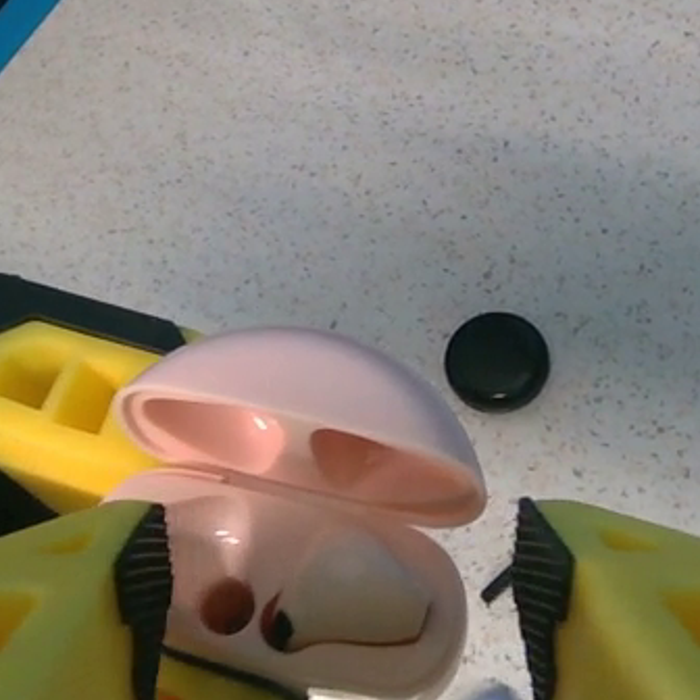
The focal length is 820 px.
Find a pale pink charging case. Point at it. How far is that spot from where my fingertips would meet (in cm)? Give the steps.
Where the fingertips would meet: at (340, 540), depth: about 9.3 cm
Pale pink charging case: at (294, 436), depth: about 9.9 cm
Ahead = object depth - fingertip depth = 9.9 - 9.3 = 0.6 cm
Right of the fingertips: about -0.5 cm
Down from the fingertips: about -1.1 cm
Total distance = sqrt(ahead^2 + right^2 + down^2) = sqrt(0.6^2 + (-0.5)^2 + (-1.1)^2) = 1.3 cm
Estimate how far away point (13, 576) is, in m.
0.07
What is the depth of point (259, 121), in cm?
54.0
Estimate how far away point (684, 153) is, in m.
0.42
